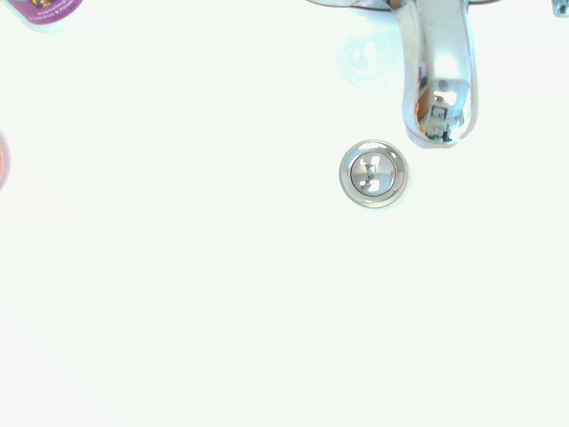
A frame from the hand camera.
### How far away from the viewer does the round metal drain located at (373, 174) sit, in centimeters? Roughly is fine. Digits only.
44

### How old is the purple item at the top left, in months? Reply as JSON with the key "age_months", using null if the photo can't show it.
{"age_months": null}

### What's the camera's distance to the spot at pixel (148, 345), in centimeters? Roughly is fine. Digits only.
45

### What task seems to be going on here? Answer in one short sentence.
No task is clearly under way, as the photo only shows a mostly empty white surface with nothing being handled.

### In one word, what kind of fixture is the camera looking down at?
Sink

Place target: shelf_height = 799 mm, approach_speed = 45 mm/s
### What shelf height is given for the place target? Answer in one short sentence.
The shelf height given is 799 mm.

